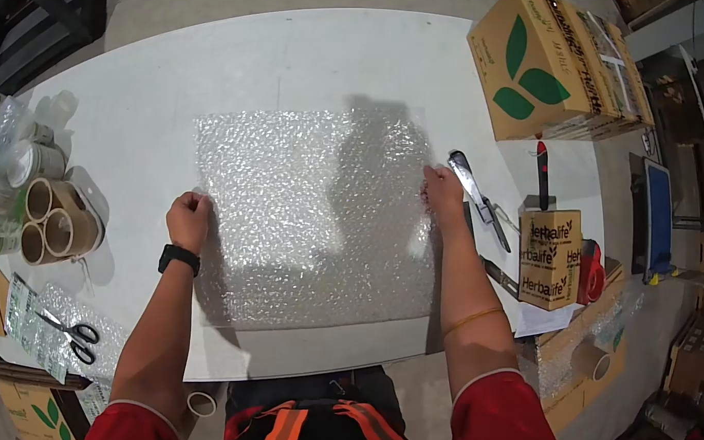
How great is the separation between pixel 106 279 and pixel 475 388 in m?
0.670

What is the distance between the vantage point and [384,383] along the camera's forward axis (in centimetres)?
66.2

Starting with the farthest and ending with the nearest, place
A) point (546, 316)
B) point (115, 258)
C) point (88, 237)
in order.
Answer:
point (546, 316), point (115, 258), point (88, 237)

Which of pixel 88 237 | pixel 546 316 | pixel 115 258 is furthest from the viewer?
pixel 546 316

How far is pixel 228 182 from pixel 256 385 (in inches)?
15.33

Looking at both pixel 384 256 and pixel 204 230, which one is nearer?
pixel 204 230

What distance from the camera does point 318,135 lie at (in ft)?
1.823

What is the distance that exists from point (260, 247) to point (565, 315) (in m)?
0.757

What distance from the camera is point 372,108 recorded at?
1.920 feet

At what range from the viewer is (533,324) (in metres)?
0.633

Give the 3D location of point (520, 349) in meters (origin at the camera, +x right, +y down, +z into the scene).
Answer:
(0.491, 0.354, 0.755)

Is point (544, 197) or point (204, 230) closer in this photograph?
point (204, 230)

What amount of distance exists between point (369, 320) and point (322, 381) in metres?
0.164

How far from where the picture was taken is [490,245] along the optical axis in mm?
616

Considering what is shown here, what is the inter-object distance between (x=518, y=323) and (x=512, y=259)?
0.501 feet

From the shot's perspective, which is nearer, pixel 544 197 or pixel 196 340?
pixel 196 340

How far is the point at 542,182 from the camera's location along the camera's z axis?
648 mm

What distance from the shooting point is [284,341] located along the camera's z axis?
536 millimetres

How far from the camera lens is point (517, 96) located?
0.520 m

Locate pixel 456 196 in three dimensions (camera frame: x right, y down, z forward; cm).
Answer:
(17.4, -3.9, 50.3)

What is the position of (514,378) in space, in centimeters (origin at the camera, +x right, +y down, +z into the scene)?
(17.6, 16.2, 27.0)

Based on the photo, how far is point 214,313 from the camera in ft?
1.694

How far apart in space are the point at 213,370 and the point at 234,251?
0.247m
